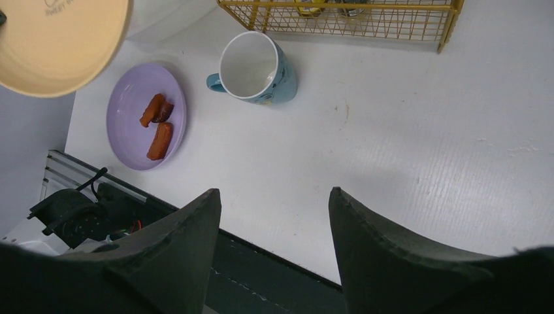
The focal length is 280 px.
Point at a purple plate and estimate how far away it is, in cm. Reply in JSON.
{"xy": [147, 81], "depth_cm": 53.1}
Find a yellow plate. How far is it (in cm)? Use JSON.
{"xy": [62, 35], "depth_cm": 25.5}
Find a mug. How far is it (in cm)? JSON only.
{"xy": [257, 75], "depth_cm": 40.9}
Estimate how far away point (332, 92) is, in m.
0.399
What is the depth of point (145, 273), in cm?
6.3
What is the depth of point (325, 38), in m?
0.403
